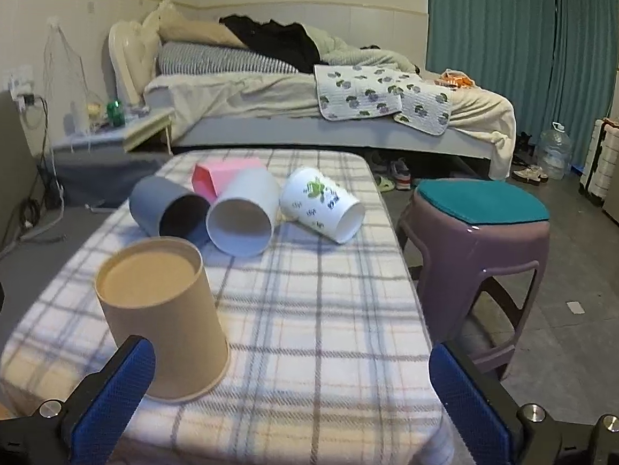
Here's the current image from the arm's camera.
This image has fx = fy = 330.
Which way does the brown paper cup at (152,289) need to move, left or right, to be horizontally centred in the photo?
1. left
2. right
2
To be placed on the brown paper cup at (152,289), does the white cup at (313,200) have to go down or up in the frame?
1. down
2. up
1
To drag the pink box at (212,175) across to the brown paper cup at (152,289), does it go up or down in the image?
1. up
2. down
2
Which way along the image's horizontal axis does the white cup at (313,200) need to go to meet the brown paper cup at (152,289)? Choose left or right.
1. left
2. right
1
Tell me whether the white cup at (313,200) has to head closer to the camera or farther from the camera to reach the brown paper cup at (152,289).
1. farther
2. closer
2
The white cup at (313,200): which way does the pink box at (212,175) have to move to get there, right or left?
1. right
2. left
1
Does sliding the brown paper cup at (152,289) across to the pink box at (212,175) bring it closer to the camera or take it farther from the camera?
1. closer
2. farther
2
